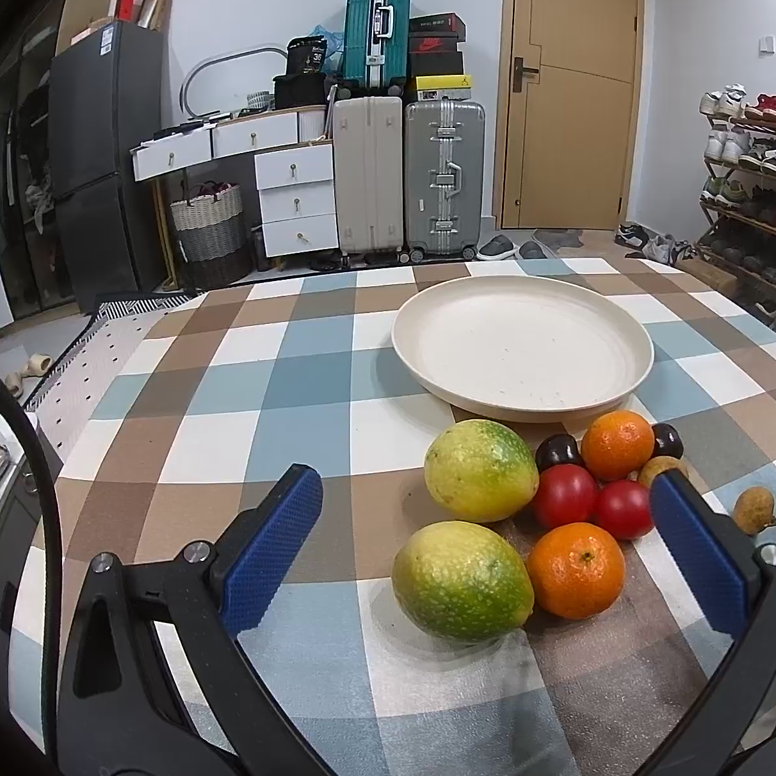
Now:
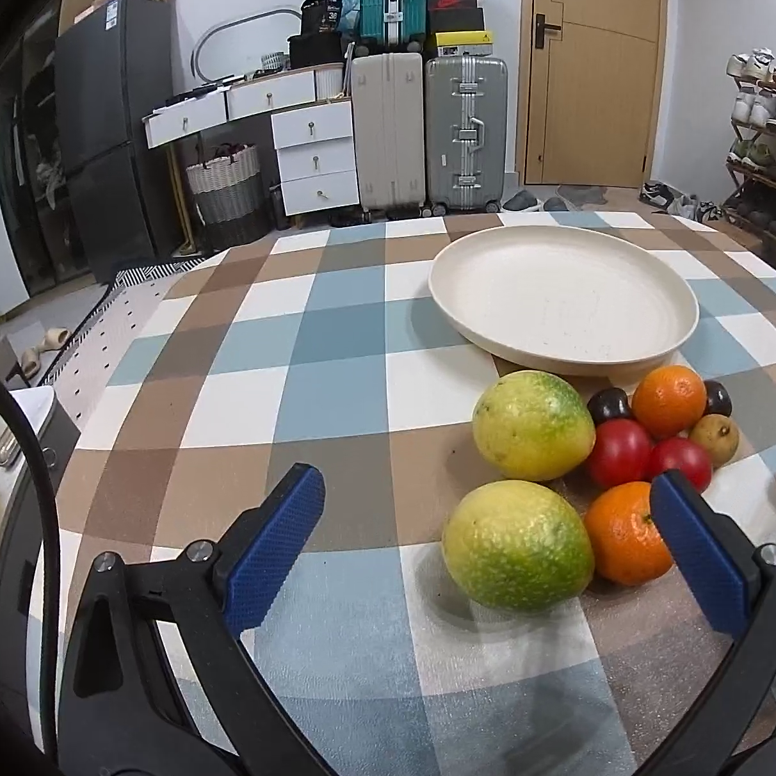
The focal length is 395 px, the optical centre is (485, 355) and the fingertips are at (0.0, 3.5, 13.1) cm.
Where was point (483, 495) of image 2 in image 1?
[427, 534]
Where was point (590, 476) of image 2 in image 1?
[536, 517]
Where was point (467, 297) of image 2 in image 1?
[427, 348]
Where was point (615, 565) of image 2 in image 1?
[556, 600]
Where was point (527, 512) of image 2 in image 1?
[465, 550]
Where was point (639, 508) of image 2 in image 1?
[577, 547]
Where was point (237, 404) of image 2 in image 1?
[212, 445]
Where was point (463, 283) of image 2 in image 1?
[424, 335]
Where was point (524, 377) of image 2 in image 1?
[470, 426]
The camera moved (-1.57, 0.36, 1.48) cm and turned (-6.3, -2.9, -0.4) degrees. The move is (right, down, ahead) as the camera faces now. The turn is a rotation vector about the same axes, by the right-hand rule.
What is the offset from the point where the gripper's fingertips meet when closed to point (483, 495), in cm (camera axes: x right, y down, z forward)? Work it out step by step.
In image 1: (427, 534)
Lens distortion: too large to triangulate
Depth by eye ≈ 13.8 cm
Right of the camera ≈ -0.1 cm
Down from the camera ≈ 5.1 cm
Offset = (right, down, depth) − fingertips = (-0.1, 5.1, 13.8) − (0.0, 3.5, 13.1) = (-0.1, 1.6, 0.7) cm
Would closing now pinch that exact spot? maybe
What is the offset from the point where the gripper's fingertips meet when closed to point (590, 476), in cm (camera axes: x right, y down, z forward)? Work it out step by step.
In image 1: (536, 517)
Lens distortion: too large to triangulate
Depth by eye ≈ 18.5 cm
Right of the camera ≈ 5.2 cm
Down from the camera ≈ 6.1 cm
Offset = (right, down, depth) − fingertips = (5.2, 6.1, 18.5) − (0.0, 3.5, 13.1) = (5.2, 2.6, 5.4) cm
Would closing now pinch that exact spot? no
